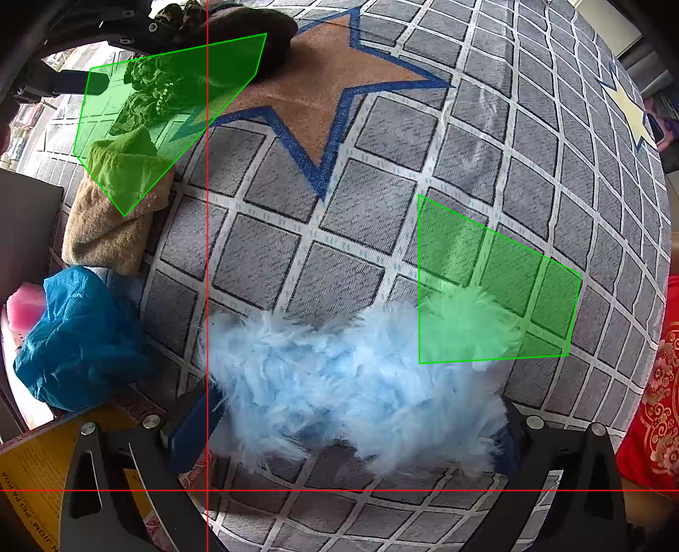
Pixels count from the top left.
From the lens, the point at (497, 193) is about 108 mm away.
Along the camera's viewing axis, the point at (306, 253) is 113 mm out.
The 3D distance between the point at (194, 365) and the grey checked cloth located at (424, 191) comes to 142 mm.
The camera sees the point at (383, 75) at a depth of 108 mm.
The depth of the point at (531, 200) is 107 mm.
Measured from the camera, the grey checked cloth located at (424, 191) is 109 mm away.
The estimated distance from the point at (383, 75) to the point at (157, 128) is 144 mm.
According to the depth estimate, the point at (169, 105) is 107 mm from the camera.
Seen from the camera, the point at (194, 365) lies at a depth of 116 mm.
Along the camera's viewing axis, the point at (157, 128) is 114 mm out.
